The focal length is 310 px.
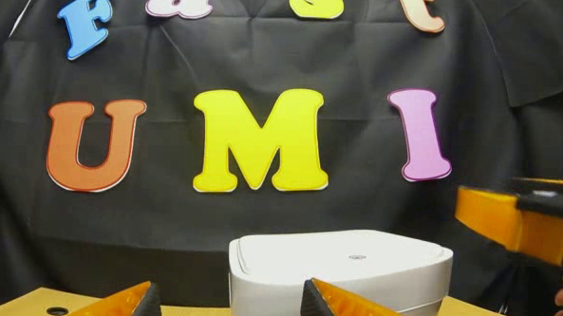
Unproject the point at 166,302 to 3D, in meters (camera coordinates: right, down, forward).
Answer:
(-0.264, 0.399, 0.617)

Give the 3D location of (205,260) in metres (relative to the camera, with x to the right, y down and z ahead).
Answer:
(-0.169, 0.271, 0.648)

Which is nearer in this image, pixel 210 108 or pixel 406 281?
pixel 406 281

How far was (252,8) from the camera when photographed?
78.9cm

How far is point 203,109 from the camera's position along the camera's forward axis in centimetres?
70.2

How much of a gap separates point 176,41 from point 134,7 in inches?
8.91

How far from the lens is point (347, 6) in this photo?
2.767ft

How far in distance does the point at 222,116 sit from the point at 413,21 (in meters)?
0.731

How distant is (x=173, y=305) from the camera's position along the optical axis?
2.027ft

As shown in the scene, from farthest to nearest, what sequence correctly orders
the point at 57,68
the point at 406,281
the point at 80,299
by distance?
the point at 57,68, the point at 80,299, the point at 406,281

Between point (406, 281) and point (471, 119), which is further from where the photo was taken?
point (471, 119)

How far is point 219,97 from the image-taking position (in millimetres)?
713

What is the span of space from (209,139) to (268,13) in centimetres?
46.1

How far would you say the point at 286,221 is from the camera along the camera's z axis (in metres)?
0.698

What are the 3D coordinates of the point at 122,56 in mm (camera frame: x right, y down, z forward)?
(-426, -323, 708)

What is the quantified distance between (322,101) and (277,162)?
214 millimetres

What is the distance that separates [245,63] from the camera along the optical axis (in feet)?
2.455

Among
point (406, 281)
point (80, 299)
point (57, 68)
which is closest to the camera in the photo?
point (406, 281)

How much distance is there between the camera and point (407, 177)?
2.419 feet

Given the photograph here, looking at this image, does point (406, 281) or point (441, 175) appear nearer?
point (406, 281)

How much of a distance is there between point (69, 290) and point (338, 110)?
881mm

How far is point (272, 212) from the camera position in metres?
0.695

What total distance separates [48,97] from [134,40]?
30.8 cm
